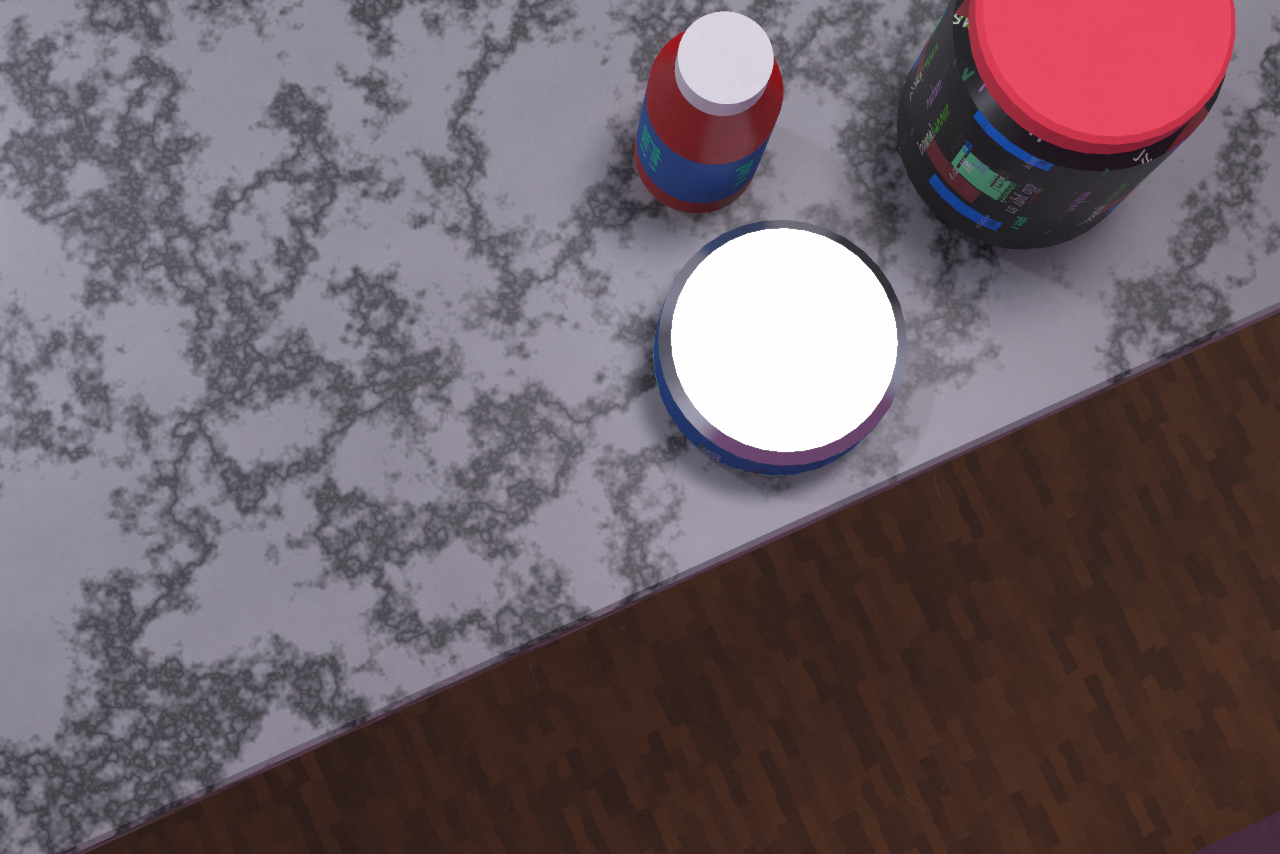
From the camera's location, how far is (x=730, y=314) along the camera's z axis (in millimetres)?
813

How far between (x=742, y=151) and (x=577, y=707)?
2.822 feet

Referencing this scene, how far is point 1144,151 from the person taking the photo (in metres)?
0.748

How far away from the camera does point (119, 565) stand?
82.2cm

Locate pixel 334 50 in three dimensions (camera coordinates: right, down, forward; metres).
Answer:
(-0.109, -0.134, 0.855)

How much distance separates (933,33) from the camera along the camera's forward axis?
0.803 metres

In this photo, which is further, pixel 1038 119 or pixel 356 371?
pixel 356 371

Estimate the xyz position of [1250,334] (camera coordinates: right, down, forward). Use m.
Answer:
(0.421, -0.064, 1.660)

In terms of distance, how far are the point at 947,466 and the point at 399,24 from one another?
2.775ft

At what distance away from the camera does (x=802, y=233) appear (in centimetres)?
81.9

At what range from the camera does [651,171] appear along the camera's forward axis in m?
0.831

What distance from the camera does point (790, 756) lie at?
5.234 feet

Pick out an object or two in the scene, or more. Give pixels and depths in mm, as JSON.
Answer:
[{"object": "can", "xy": [779, 347], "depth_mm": 812}]

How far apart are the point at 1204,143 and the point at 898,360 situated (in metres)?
0.151

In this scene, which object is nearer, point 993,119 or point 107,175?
point 993,119

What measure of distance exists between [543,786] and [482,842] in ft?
0.176

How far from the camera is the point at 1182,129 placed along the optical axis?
2.459ft

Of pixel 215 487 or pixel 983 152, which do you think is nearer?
pixel 983 152
